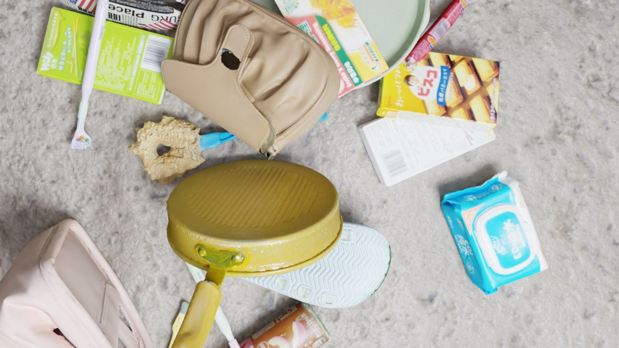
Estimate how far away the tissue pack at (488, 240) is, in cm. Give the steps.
Edge pixels: (476, 186), (514, 281)
Real size ≈ 13.1 cm
Size in pixels = sqrt((514 - 476)^2 + (281 - 186)^2) = 102 px
Focal length ≈ 570 px
Distance = focal length * real size / size in pixels = 570 * 13.1 / 102 = 73.2 cm
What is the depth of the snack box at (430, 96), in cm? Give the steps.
Edge pixels: (380, 82), (498, 98)
Real size ≈ 14.9 cm
Size in pixels = sqrt((498 - 380)^2 + (98 - 82)^2) = 119 px
Distance = focal length * real size / size in pixels = 570 * 14.9 / 119 = 71.4 cm
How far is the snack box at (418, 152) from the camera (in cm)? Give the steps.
Edge pixels: (380, 181), (494, 131)
Real size ≈ 16.1 cm
Size in pixels = sqrt((494 - 380)^2 + (181 - 131)^2) = 124 px
Distance = focal length * real size / size in pixels = 570 * 16.1 / 124 = 74.0 cm
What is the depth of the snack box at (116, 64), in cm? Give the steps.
Edge pixels: (39, 57), (165, 88)
Real size ≈ 16.1 cm
Size in pixels = sqrt((165 - 39)^2 + (88 - 57)^2) = 130 px
Distance = focal length * real size / size in pixels = 570 * 16.1 / 130 = 70.6 cm
